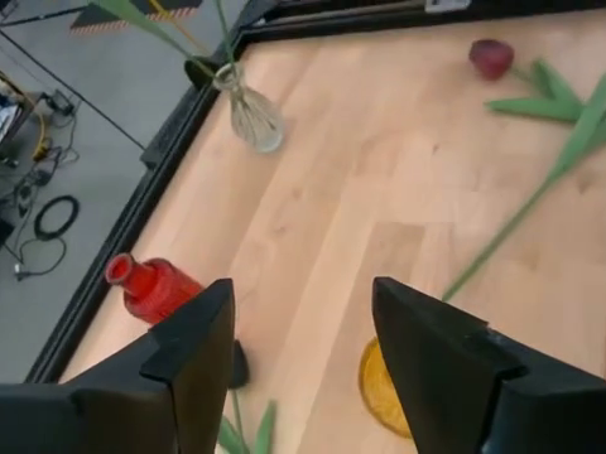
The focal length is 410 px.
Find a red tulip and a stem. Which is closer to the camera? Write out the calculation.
Red tulip: at (491, 54), depth ~ 41.8 cm
Stem: at (551, 180), depth ~ 35.5 cm
Compare the depths: 35.5 < 41.8
Closer to the camera: stem
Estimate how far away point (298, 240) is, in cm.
43.7
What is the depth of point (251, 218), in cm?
47.9
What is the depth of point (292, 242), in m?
0.439
